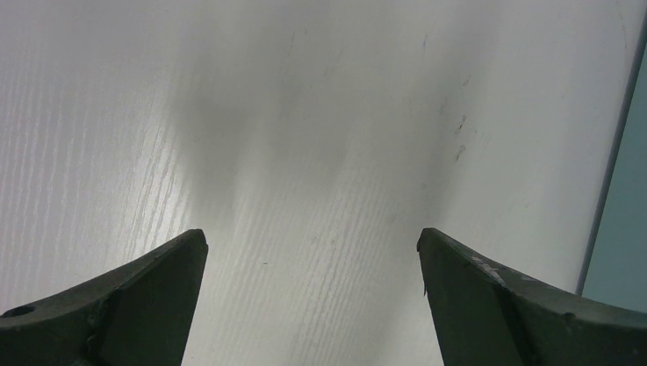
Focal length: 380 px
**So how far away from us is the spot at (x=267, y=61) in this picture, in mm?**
185 mm

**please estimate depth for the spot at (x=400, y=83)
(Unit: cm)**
20.0 cm

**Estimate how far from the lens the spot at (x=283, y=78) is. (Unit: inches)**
7.4 in

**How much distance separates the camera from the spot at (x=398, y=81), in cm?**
20.0 cm

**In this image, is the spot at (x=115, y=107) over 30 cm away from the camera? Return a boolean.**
false

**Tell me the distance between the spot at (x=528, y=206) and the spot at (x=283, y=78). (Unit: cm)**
16.7 cm

